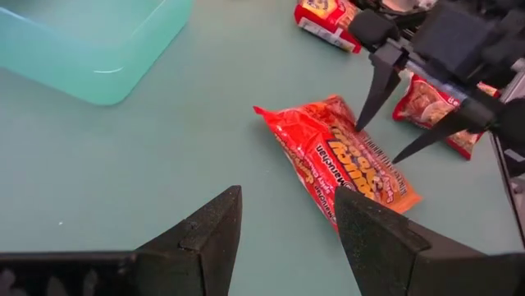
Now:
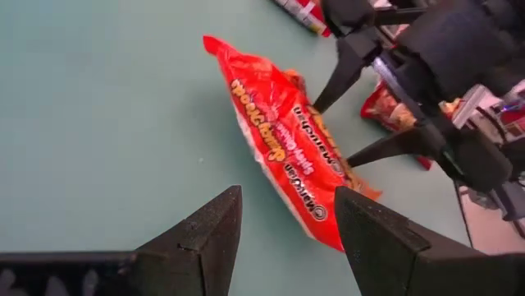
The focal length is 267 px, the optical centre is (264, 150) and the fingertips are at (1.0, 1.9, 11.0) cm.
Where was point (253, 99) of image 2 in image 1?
[287, 144]
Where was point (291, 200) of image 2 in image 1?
[322, 209]
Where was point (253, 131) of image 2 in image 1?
[293, 161]
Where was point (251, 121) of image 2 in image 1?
[290, 155]
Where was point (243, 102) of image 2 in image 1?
[282, 145]
